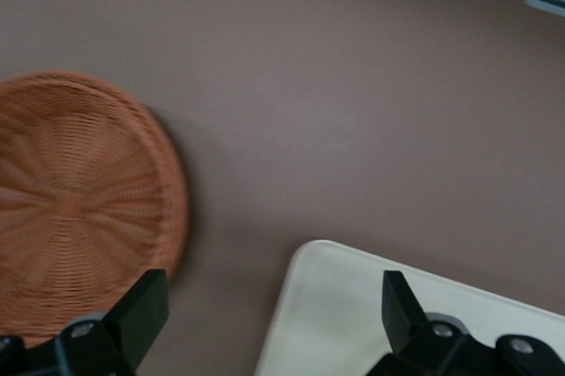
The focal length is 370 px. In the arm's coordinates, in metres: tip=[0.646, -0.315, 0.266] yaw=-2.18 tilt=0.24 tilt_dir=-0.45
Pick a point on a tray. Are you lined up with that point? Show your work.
Tray: at (332, 323)
Where the gripper would land: (302, 219)
Error right in the image ≈ 0.033 m
Error up in the image ≈ -0.119 m
Image right, in the arm's axes = (cos(yaw), sin(yaw)) = (cos(-2.18), sin(-2.18)) = (-0.572, -0.820)
Image up, in the arm's axes = (-sin(yaw), cos(yaw)) = (0.820, -0.572)
Move = error right × image right + error up × image up = 0.033 × (-0.572, -0.820) + (-0.119) × (0.820, -0.572) = (-0.116, 0.041) m
New position = tip + move = (0.646, -0.315) + (-0.116, 0.041) = (0.530, -0.274) m
Length of the move = √((-0.116)² + 0.041²) = 0.123 m
Lined up (within 0.02 m)? 0.123 ≥ 0.02, so no
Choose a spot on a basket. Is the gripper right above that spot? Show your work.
Basket: at (76, 201)
Where the gripper would land: (302, 219)
Error right in the image ≈ -0.260 m
Error up in the image ≈ 0.022 m
Image right, in the arm's axes = (cos(yaw), sin(yaw)) = (cos(-2.18), sin(-2.18)) = (-0.572, -0.820)
Image up, in the arm's axes = (-sin(yaw), cos(yaw)) = (0.820, -0.572)
Move = error right × image right + error up × image up = -0.260 × (-0.572, -0.820) + 0.022 × (0.820, -0.572) = (0.167, 0.201) m
New position = tip + move = (0.646, -0.315) + (0.167, 0.201) = (0.813, -0.114) m
Length of the move = √(0.167² + 0.201²) = 0.261 m
Lined up (within 0.02 m)? 0.261 ≥ 0.02, so no
